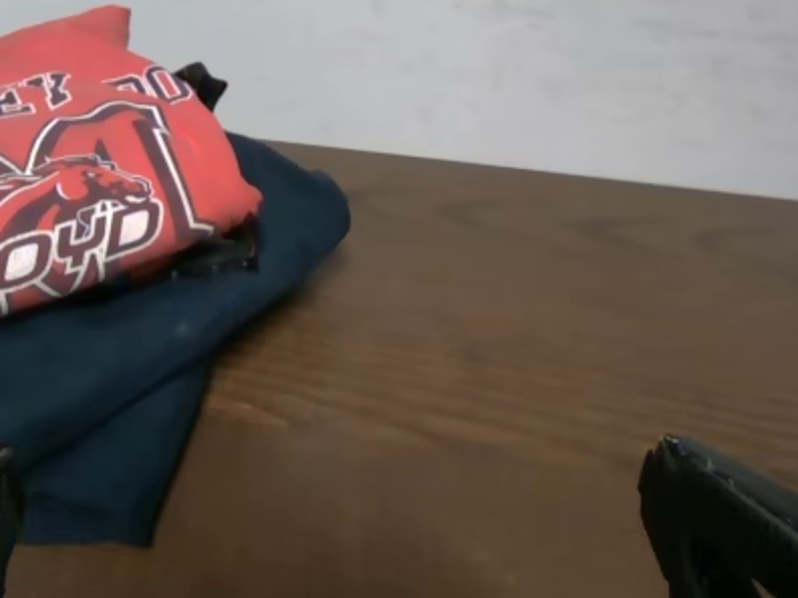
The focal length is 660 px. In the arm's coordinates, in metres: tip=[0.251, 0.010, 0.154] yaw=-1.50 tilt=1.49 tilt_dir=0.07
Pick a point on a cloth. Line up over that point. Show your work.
Cloth: at (51, 174)
Spot straight below the gripper: below the image
Offset right in the image: about -0.117 m
Offset up in the image: about 0.190 m
Image right, in the arm's axes = (cos(yaw), sin(yaw)) = (cos(-1.50), sin(-1.50)) = (0.071, -0.997)
Image up, in the arm's axes = (-sin(yaw), cos(yaw)) = (0.997, 0.071)
Move = offset right * image right + offset up * image up = -0.117 * (0.071, -0.997) + 0.190 * (0.997, 0.071) = (0.181, 0.130) m
Goal = tip + move = (0.251, 0.010) + (0.181, 0.130) = (0.432, 0.140) m
Length of the move = sqrt(0.181^2 + 0.130^2) = 0.223 m
Lined up already (within 0.02 m)? 0.223 >= 0.02, so no
